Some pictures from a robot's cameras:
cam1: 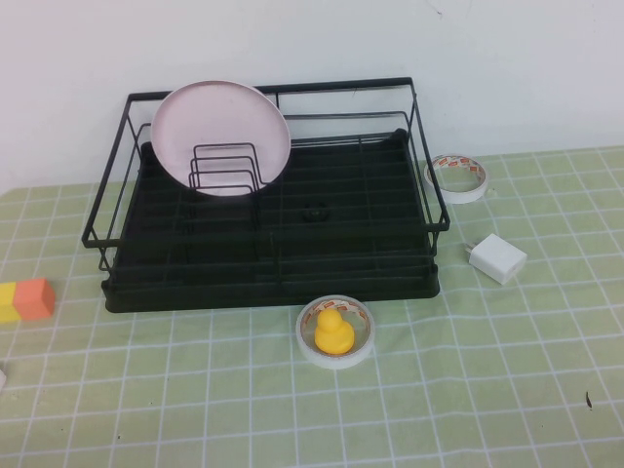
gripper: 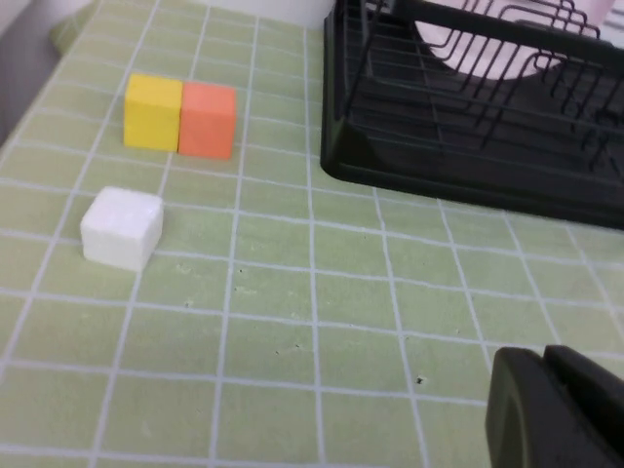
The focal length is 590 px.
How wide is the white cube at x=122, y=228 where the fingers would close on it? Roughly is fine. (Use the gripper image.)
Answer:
A grasp on the white cube at x=122, y=228 requires a jaw opening of about 44 millimeters.
